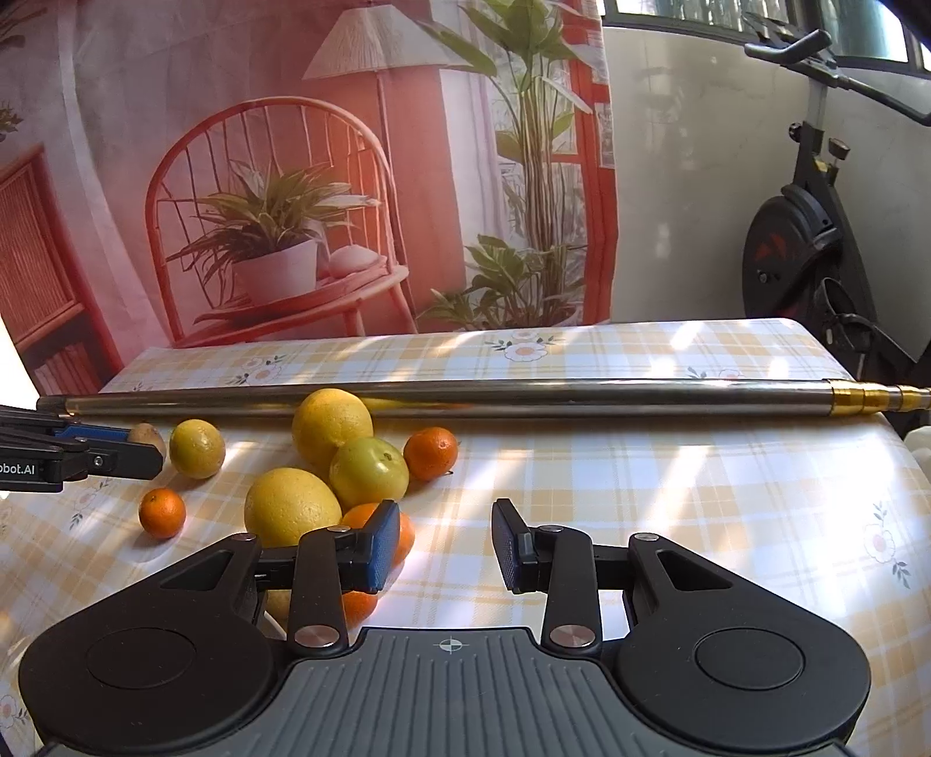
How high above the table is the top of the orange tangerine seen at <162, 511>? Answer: about 0.030 m
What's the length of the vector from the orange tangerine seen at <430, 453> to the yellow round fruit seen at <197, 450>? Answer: about 0.179 m
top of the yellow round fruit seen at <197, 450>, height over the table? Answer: about 0.044 m
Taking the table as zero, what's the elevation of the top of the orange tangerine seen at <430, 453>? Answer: about 0.030 m
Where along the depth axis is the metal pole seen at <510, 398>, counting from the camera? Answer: about 0.300 m
